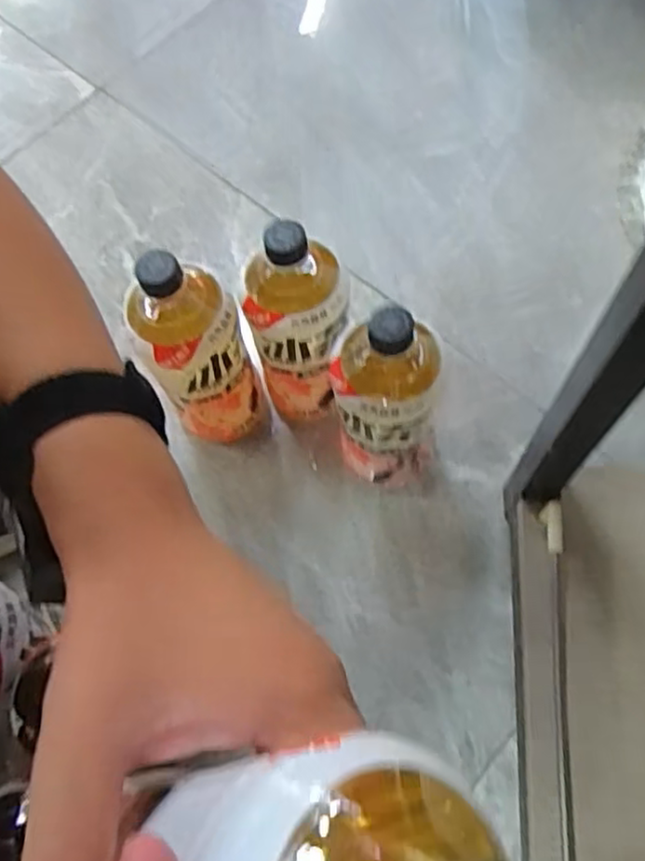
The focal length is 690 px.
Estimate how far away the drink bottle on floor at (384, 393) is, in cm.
54.0
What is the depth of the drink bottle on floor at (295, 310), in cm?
57.0
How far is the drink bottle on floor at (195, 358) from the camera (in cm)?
56.9
